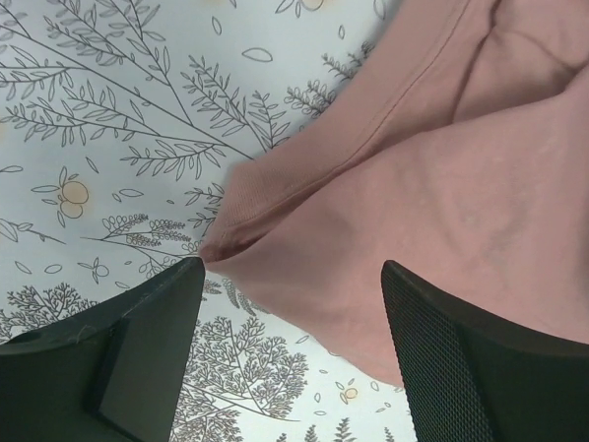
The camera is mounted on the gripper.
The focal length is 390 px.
What is the distance between the camera and the spot at pixel (99, 440) (millimetres)? A rough figure will do. Use a full sentence. -> From the look of it, the spot at pixel (99, 440) is 75 mm from the camera.
Which is closest to the camera between the spot at pixel (222, 414) and the spot at pixel (361, 211)? Use a full sentence. -> Of the two, the spot at pixel (222, 414) and the spot at pixel (361, 211), the one nearest the camera is the spot at pixel (361, 211).
If I'm looking through this camera, how far away is the spot at pixel (344, 430) (millimetres)? A rough figure will do. Use a full sentence. -> From the look of it, the spot at pixel (344, 430) is 228 mm from the camera.
Are the camera and the spot at pixel (18, 122) separated by more than 200 mm? (Y/N) -> N
depth of the spot at pixel (3, 113)
(Unit: millimetres) A rough figure will do. Use a full sentence. -> The camera sees the spot at pixel (3, 113) at a depth of 143 mm.
Could you estimate how far the spot at pixel (311, 46) is from the camera (millimetres)? A rough figure will do. Use a full sentence. -> In this image, the depth of the spot at pixel (311, 46) is roughly 150 mm.
